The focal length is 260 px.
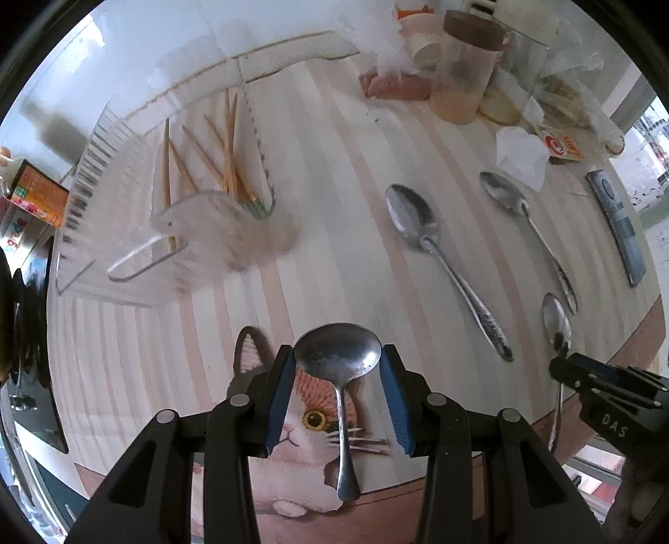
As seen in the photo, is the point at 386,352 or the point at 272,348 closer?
the point at 386,352

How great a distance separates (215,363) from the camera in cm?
16.9

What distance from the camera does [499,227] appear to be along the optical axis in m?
0.174

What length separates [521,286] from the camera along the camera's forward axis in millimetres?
163

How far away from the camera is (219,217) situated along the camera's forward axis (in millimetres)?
107

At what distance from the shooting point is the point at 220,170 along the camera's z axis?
0.674ft

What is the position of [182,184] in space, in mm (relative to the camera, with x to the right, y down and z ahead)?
(-155, -101, 207)

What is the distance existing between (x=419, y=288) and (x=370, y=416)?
9.2 cm

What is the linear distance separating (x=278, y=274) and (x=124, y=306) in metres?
0.170

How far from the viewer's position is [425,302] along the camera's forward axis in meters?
0.167

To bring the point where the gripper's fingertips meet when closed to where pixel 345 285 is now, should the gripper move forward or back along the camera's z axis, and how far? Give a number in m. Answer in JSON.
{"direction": "forward", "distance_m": 0.044}

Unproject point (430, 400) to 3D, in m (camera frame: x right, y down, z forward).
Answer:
(0.030, 0.038, 0.075)

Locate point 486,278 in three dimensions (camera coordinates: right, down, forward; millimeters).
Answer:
(109, -6, 167)

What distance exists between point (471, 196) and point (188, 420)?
0.229 m

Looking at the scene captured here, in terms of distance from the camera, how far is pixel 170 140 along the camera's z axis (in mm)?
228

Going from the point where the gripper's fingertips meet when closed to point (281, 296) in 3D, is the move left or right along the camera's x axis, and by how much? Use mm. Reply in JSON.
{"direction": "left", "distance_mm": 40}

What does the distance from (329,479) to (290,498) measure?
37 millimetres

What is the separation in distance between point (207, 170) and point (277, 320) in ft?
0.535

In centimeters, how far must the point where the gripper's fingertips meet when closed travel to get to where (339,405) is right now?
2.8

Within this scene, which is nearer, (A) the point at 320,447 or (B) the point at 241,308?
(A) the point at 320,447

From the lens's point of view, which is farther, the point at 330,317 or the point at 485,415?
the point at 330,317

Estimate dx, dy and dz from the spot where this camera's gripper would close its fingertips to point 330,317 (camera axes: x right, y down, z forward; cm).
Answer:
(-0.6, -1.4, 4.0)

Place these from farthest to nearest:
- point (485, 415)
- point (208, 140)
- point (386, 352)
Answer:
point (208, 140), point (386, 352), point (485, 415)

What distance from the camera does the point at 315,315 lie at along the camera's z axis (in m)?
0.171

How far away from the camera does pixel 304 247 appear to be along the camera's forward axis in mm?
182

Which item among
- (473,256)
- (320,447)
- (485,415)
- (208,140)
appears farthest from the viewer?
(208,140)

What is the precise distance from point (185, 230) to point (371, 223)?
4.96 inches
